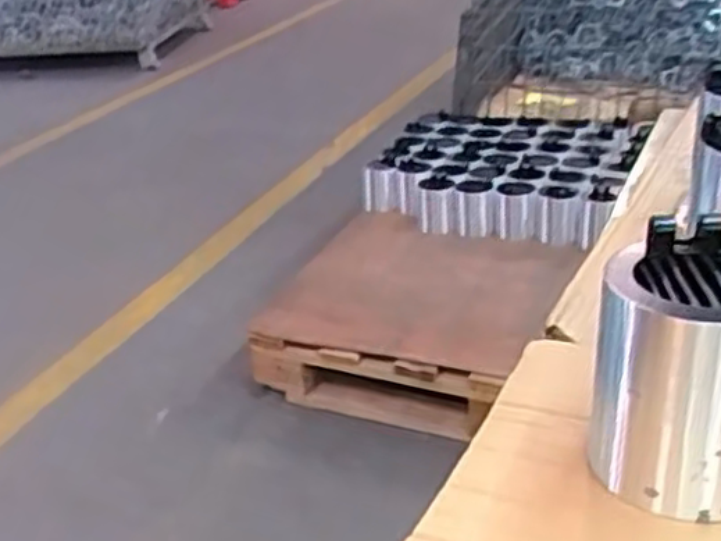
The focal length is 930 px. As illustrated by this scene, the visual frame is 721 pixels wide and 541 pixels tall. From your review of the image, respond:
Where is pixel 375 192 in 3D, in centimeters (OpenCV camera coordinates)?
(3.9, -20.5, 245.8)

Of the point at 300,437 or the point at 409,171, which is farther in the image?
the point at 409,171

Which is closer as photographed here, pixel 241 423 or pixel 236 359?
pixel 241 423

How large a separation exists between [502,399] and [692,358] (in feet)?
0.50

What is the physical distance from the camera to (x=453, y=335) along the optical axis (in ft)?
5.87

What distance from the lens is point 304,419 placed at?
1863 mm

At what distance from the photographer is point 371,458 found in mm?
1722

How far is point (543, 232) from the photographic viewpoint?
2204 millimetres

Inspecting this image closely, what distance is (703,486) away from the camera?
45.0 cm

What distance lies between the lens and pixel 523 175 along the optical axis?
227.9 cm

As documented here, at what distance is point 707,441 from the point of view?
0.44 metres

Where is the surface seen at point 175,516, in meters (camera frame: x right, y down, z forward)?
(-0.336, 0.448, 1.658)

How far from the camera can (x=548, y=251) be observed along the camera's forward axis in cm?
214.8

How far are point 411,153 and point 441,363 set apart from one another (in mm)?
877

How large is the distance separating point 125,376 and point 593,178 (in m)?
1.18

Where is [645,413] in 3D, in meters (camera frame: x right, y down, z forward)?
(0.136, 0.069, 0.458)

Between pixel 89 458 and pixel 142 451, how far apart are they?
0.352 ft

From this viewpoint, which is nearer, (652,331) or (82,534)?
(652,331)

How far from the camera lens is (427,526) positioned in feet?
1.50

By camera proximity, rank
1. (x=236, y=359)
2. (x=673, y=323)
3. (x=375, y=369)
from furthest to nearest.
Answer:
(x=236, y=359) → (x=375, y=369) → (x=673, y=323)

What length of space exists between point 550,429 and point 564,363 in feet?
0.21

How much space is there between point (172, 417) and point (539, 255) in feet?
2.94

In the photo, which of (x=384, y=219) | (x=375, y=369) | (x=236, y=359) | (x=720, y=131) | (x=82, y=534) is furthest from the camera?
(x=384, y=219)
